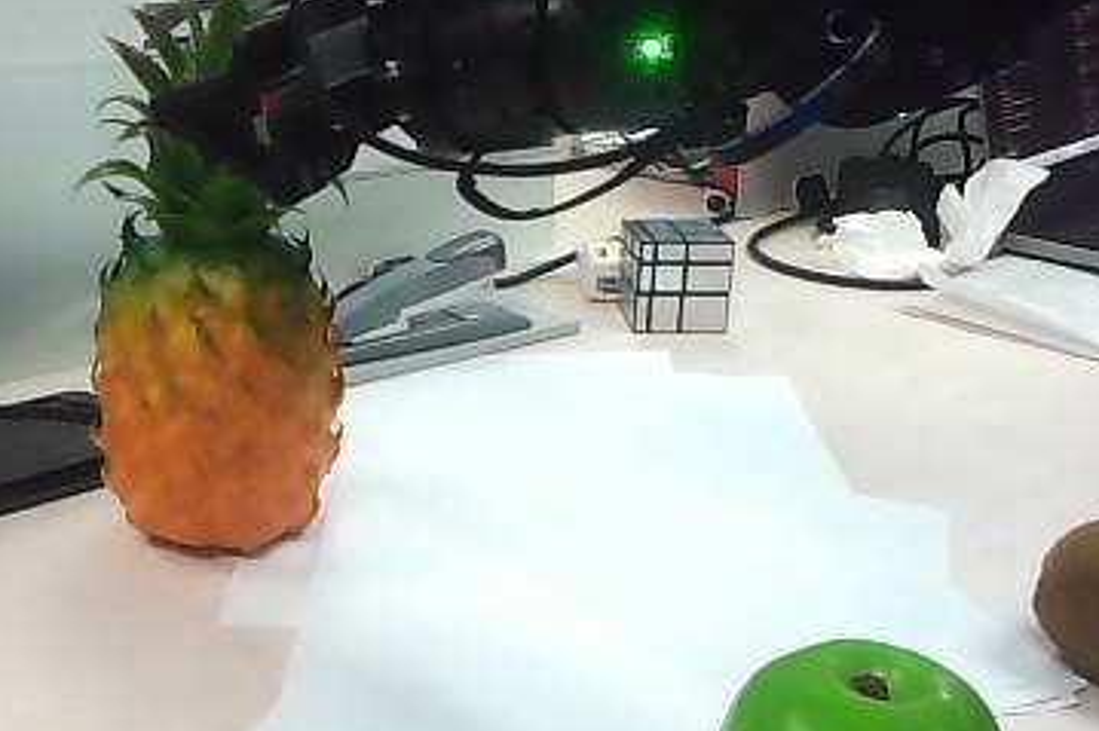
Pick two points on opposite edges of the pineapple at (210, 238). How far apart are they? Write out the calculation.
Physical size ≈ 21.2 cm
Edges: (199, 0), (225, 550)
Size in the image = √((225 - 199)² + (550 - 0)²) = 551 px
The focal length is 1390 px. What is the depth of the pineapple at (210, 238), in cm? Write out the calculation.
Depth = focal length × physical size / size in the image = 1390 × 21.2 / 551 = 53.5 cm
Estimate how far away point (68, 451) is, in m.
0.64
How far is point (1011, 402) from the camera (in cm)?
73.5
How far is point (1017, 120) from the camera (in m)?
0.99
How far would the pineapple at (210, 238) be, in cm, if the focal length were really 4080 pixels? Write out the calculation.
Depth = focal length × physical size / size in the image = 4080 × 21.2 / 551 = 157.0 cm
